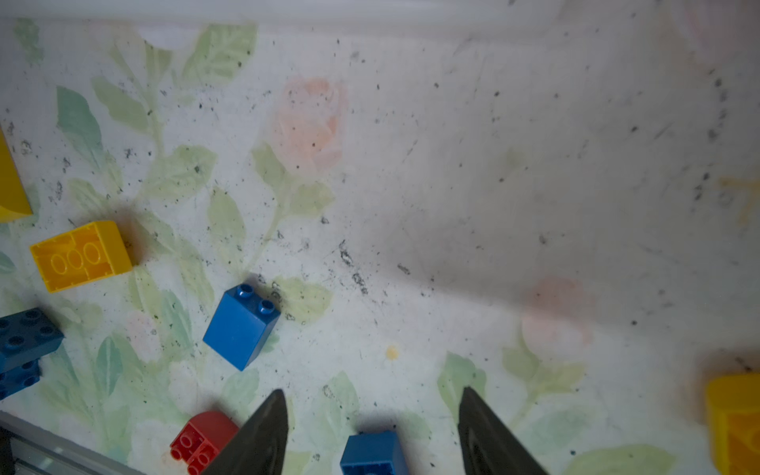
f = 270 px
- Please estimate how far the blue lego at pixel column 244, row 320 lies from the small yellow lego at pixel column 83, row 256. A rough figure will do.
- 11 cm.
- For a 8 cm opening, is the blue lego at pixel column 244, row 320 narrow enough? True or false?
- True.
